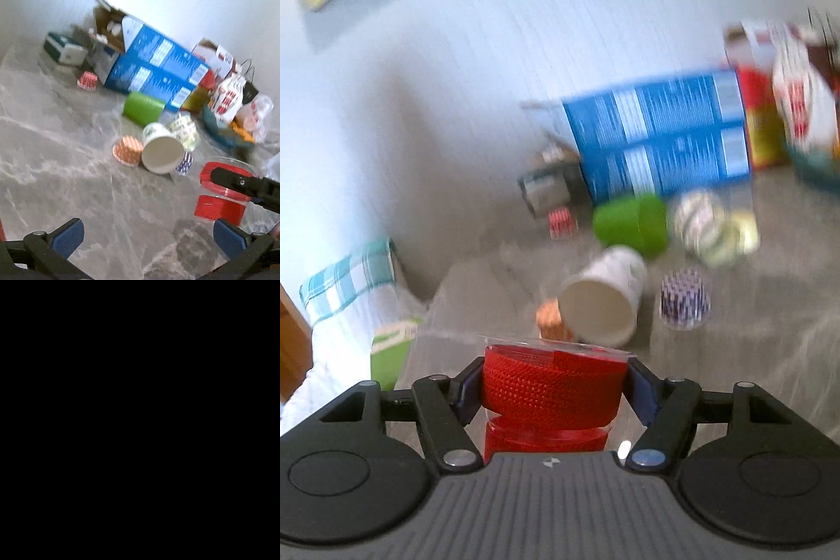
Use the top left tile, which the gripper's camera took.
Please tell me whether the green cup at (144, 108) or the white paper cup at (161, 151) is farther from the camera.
The green cup.

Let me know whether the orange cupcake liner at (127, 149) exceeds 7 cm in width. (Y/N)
N.

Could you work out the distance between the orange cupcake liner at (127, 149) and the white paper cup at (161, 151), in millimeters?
55 mm.

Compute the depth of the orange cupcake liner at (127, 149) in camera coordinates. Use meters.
0.33 m.

